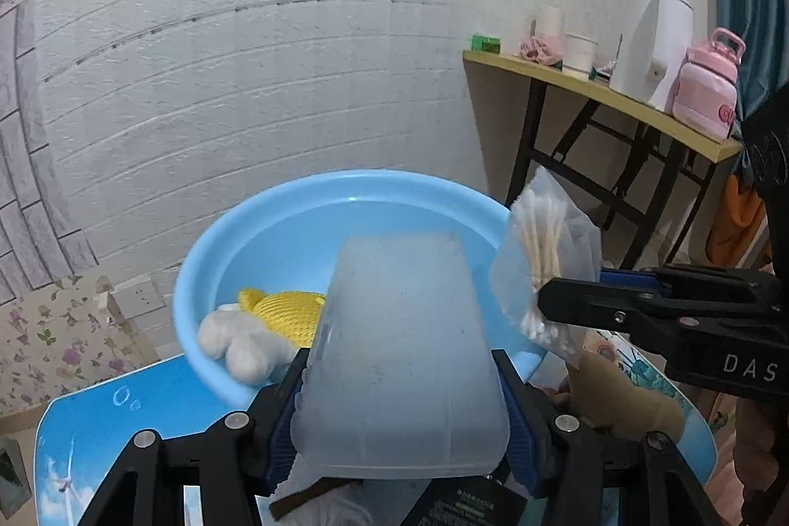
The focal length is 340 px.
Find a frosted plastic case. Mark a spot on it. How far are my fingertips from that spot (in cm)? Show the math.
Where the fingertips would meet: at (398, 355), depth ≈ 13.1 cm
Frosted plastic case: at (402, 397), depth ≈ 8.6 cm
Ahead = object depth - fingertip depth = 8.6 - 13.1 = -4.5 cm
Right of the fingertips ≈ 0.1 cm
Down from the fingertips ≈ 0.0 cm
Distance = √(ahead² + right² + down²) = √((-4.5)² + 0.1² + 0.0²) = 4.5 cm
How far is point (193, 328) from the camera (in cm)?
15.5
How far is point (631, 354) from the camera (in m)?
0.258
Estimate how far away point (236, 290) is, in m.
0.233
